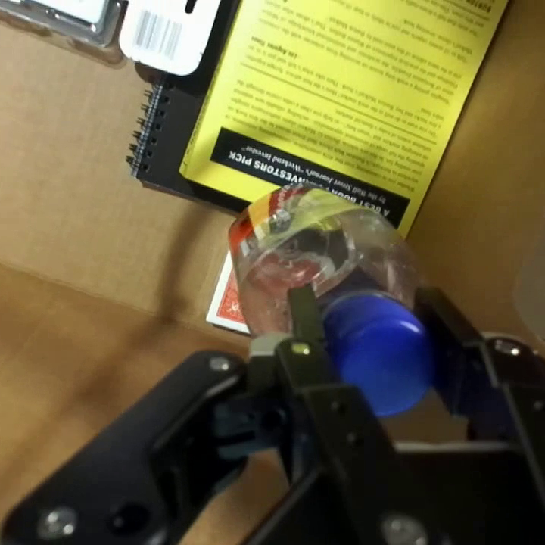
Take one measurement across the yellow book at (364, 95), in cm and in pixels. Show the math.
Physical size ~ 13.8 cm
Opposite edges: (226, 45), (452, 128)
Size in pixels = sqrt((452 - 226)**2 + (128 - 45)**2) = 241 px
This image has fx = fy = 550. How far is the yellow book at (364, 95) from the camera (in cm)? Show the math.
Depth = focal length * physical size / size in pixels = 550 * 13.8 / 241 = 31.5 cm
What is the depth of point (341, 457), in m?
0.08
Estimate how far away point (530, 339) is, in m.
0.20
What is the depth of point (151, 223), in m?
0.36
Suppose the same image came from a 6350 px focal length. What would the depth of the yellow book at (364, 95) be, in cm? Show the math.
Depth = focal length * physical size / size in pixels = 6350 * 13.8 / 241 = 363.6 cm
